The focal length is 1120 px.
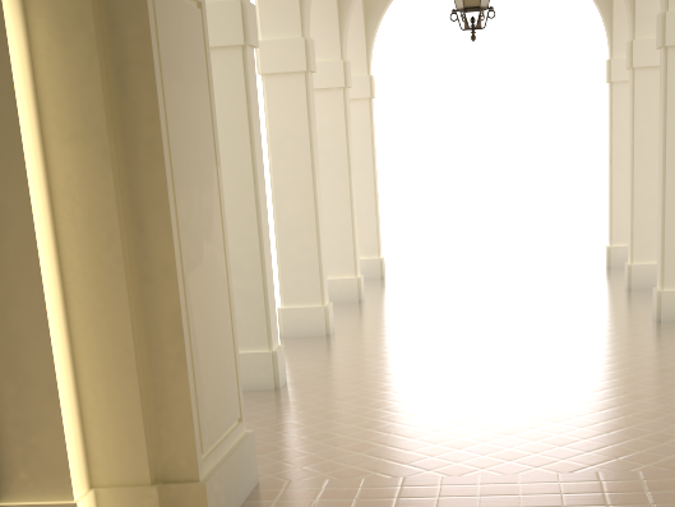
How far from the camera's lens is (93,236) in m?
7.09

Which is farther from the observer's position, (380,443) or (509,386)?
(509,386)

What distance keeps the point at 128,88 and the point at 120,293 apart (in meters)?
1.20

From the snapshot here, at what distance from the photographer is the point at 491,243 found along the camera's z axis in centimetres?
3155

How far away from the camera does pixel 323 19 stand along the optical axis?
774 inches

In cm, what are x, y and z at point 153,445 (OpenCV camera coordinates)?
(-120, 123, 726)

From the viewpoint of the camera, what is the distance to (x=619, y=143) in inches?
903

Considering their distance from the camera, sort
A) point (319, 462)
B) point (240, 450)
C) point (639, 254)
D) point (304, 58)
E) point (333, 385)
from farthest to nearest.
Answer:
1. point (639, 254)
2. point (304, 58)
3. point (333, 385)
4. point (319, 462)
5. point (240, 450)

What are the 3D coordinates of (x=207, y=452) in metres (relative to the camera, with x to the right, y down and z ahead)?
(-0.89, 1.34, 7.58)

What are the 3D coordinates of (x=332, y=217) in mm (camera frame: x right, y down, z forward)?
(-80, -582, 19991)

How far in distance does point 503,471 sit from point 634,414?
7.19 feet

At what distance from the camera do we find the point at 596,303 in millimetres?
17875

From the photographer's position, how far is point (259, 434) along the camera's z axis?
33.8ft

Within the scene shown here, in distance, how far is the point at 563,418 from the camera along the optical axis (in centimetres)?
1015

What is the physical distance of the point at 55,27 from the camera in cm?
701

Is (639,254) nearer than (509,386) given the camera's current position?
No

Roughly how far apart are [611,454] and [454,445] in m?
1.36

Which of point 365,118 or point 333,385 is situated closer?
point 333,385

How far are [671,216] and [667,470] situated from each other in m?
7.80

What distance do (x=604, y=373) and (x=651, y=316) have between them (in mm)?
4330

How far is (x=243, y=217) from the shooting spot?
12.4 m

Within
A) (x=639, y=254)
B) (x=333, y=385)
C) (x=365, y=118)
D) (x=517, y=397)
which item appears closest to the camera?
(x=517, y=397)

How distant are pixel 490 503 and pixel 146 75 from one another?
11.7 ft
